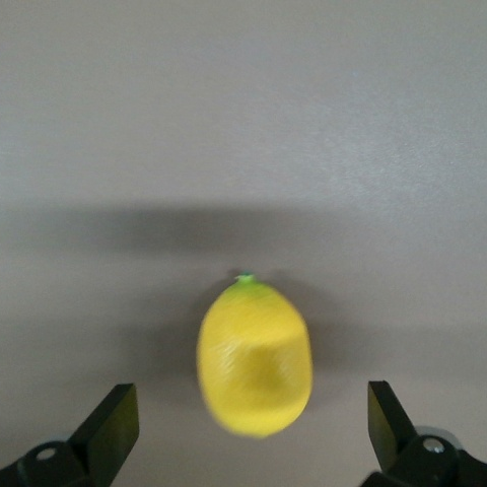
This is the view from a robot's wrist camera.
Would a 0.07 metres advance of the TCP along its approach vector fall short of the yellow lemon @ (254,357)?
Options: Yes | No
No
